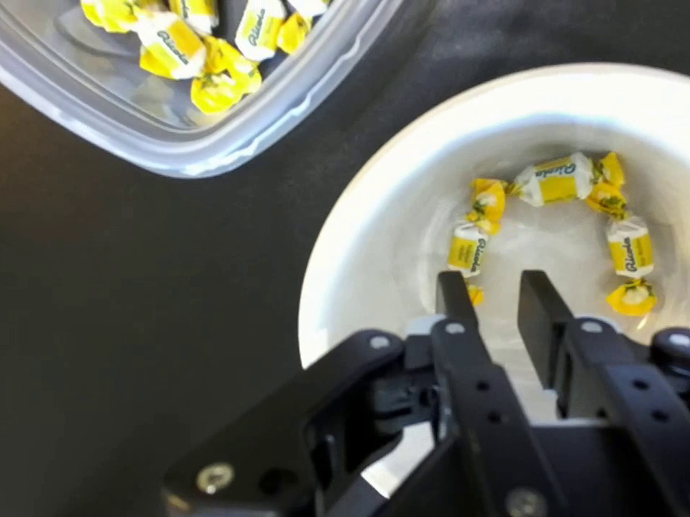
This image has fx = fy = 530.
(1) If I flick the yellow-and-white candy at column 629, row 232 sideways toward whichever left-or-right border of the image is farthest, does it go left or right? Return JSON.
Solution: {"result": "left"}
(2) Turning the camera which way, left or right, would fail to move the yellow-and-white candy at column 629, row 232 toward the centre of the frame? Return JSON.
Solution: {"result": "left"}
(3) Which way should I slide the picture under the crop box to centre the plastic tub at column 63, row 63, left or right? Return JSON.
Solution: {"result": "right"}
